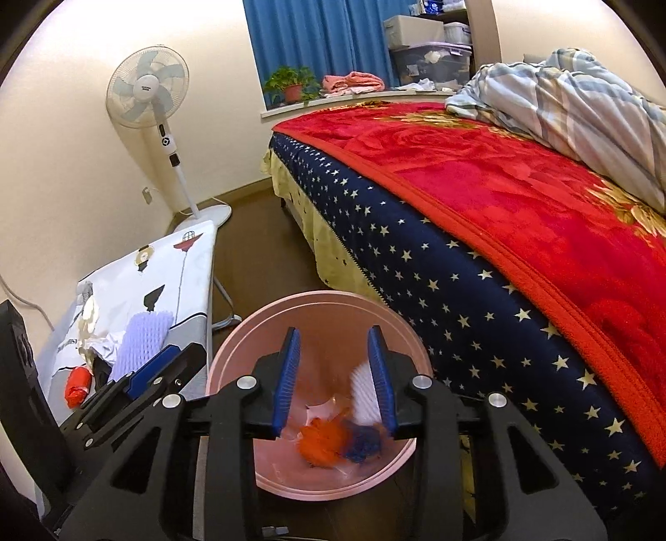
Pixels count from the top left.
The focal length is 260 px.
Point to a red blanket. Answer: <520, 200>
